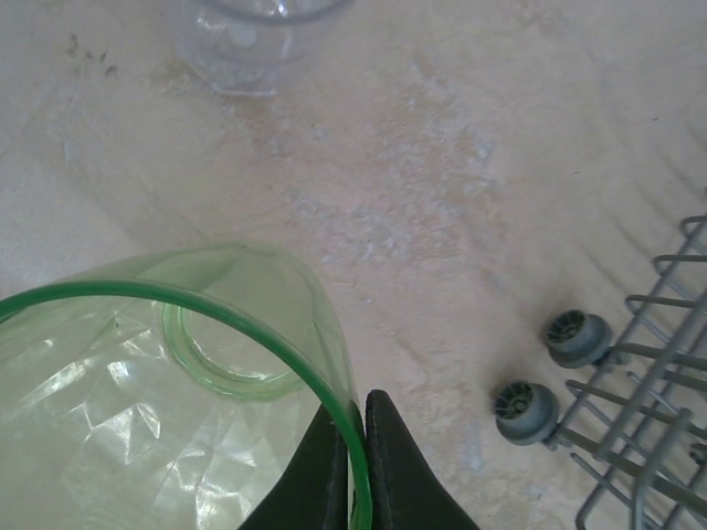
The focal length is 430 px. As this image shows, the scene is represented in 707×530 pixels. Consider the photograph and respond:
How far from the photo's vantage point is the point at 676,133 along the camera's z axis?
0.290 m

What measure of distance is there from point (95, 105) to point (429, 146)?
166 millimetres

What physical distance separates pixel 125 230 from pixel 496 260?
0.649 feet

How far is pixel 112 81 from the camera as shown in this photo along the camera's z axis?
19.4 centimetres

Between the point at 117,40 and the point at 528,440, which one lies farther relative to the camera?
the point at 528,440

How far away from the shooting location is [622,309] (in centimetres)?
27.7

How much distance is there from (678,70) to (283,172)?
280 millimetres

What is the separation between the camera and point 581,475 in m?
0.272

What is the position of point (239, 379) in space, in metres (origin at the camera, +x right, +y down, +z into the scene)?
(-0.039, 0.042, 0.154)

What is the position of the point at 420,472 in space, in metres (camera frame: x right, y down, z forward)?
(0.010, 0.030, 0.061)

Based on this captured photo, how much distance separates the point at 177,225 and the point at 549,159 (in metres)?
0.217

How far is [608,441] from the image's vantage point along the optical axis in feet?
0.593

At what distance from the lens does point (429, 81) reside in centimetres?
23.9

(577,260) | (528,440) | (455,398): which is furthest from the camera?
(577,260)

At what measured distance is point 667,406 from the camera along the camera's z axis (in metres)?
0.286

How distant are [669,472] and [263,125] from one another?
33.9 centimetres

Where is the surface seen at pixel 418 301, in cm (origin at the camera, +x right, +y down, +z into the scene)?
(3.8, 2.2, 23.8)

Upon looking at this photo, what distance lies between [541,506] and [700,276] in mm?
192

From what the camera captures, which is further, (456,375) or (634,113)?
(634,113)

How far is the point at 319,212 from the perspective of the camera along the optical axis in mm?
223

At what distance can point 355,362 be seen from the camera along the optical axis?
229 mm

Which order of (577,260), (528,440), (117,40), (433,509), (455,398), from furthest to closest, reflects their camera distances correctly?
(577,260)
(455,398)
(528,440)
(117,40)
(433,509)

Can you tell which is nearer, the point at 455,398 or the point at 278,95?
the point at 278,95
